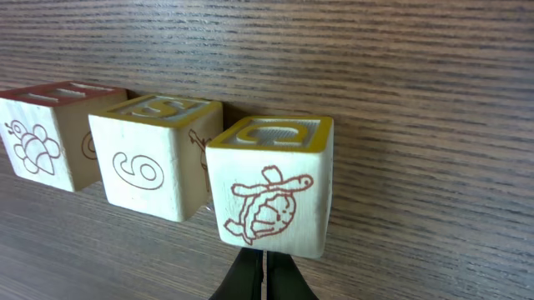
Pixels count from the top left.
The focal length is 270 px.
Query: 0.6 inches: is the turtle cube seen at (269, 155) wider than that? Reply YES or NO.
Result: YES
